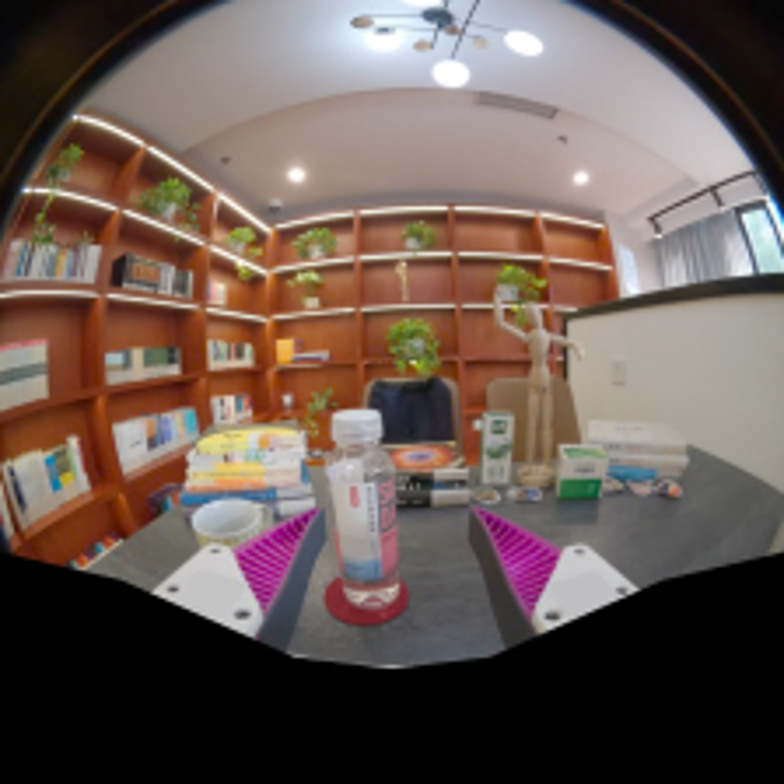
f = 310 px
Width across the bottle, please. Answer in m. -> 0.045 meters
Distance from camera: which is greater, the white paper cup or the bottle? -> the white paper cup
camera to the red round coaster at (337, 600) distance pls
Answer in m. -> 0.246 meters
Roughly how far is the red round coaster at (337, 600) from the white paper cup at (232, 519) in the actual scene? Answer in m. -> 0.141 meters
